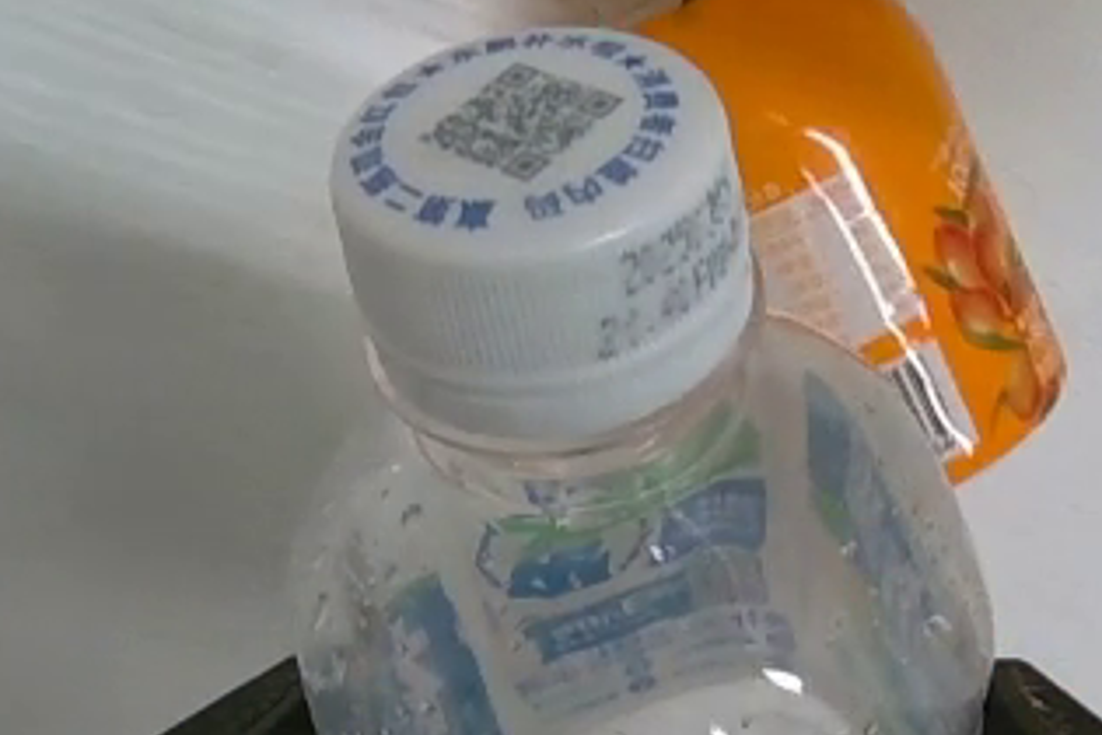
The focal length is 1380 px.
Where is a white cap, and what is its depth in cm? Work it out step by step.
Location: (540, 218)
Edge pixels: (351, 276), (739, 198)
Apparent size = sqrt((739 - 351)^2 + (276 - 198)^2) = 396 px
Physical size: about 3.1 cm
Depth = focal length * physical size / apparent size = 1380 * 3.1 / 396 = 10.8 cm
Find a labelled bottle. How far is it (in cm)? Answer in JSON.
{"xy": [641, 603], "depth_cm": 12.0}
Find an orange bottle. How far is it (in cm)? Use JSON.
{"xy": [883, 236], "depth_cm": 22.2}
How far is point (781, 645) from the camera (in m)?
0.124
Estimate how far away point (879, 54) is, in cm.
21.8
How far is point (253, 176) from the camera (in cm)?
24.3
